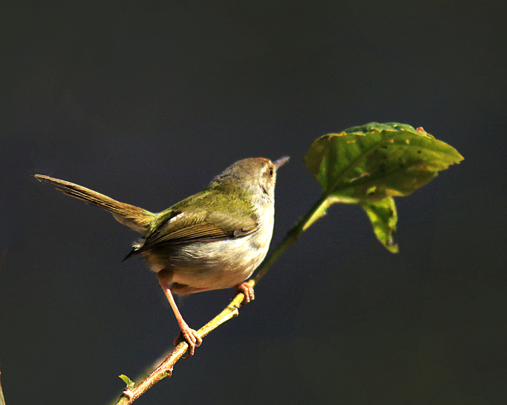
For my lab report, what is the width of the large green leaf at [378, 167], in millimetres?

about 46 mm

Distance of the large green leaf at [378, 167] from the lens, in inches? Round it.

about 9 in

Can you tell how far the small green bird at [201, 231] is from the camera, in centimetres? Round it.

about 27 cm

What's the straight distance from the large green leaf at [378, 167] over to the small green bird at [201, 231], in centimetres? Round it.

about 8 cm

